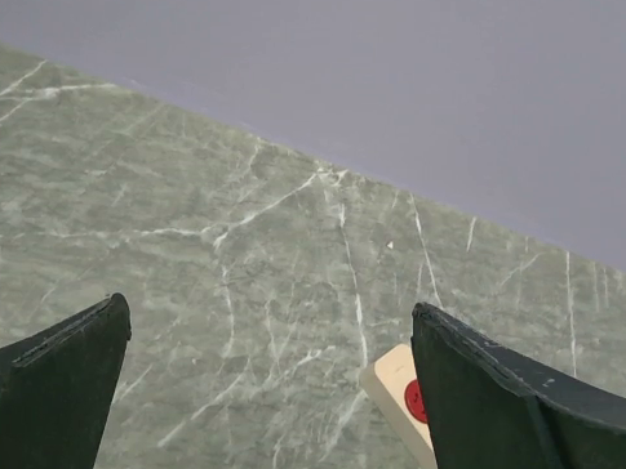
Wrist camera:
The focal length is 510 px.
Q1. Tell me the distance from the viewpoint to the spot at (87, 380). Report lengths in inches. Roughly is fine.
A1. Somewhere near 5 inches.

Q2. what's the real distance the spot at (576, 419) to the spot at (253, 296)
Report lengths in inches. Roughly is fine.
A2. Approximately 15 inches.

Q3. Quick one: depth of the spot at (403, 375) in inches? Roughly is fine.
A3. It's about 16 inches away.

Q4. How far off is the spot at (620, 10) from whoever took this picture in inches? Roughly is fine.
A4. Around 18 inches.

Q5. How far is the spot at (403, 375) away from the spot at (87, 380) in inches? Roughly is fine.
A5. Roughly 13 inches in a straight line.

